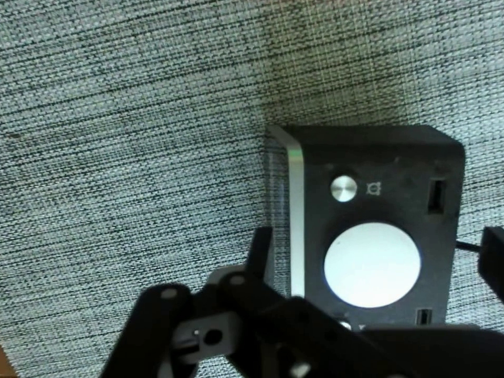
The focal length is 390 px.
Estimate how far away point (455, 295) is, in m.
0.244
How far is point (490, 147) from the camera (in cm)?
21.4
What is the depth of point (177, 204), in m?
0.222
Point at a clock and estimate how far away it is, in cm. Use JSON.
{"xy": [369, 214], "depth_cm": 15.6}
